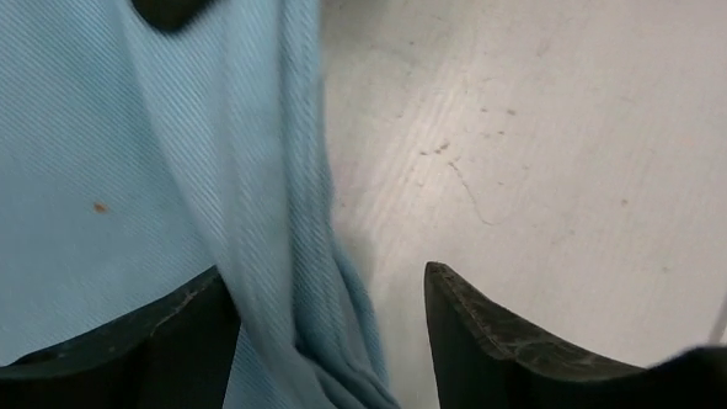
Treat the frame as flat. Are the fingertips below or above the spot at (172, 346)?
In the frame, the fingertips are above the spot at (172, 346).
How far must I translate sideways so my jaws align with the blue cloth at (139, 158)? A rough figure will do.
About 0.06 metres to the left, I think.
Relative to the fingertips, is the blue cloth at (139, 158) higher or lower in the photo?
In the photo, the blue cloth at (139, 158) appears higher than the fingertips.
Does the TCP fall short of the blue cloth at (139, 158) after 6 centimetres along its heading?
No.
